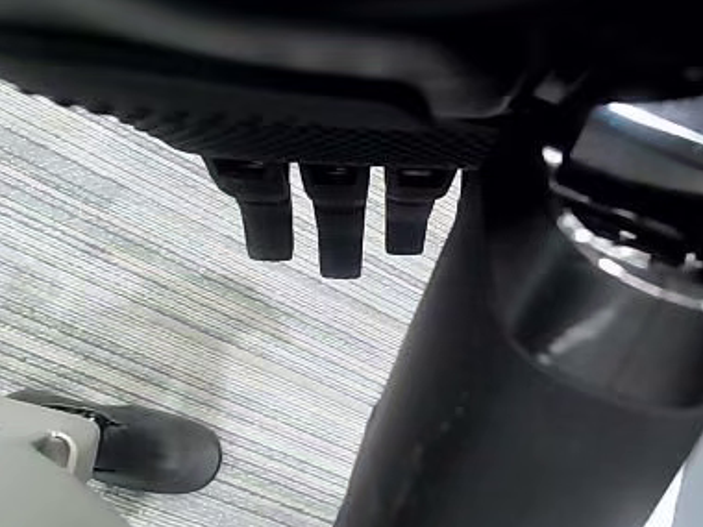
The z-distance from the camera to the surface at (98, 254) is 574 millimetres.
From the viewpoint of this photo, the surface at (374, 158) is 84 millimetres away.
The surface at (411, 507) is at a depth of 89 millimetres.
